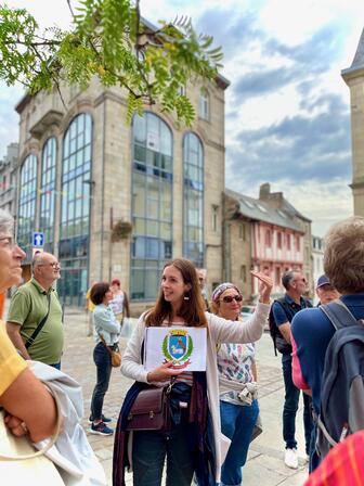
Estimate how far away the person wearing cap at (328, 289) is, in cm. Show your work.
Edges: (324, 274), (324, 304)
Actual size ≈ 33.1 cm
Size in the image = 304 - 274 = 30 px
Focal length ≈ 330 px
Distance from the camera = focal length · actual size / size in the image = 330 · 33.1 / 30 = 364.1 cm
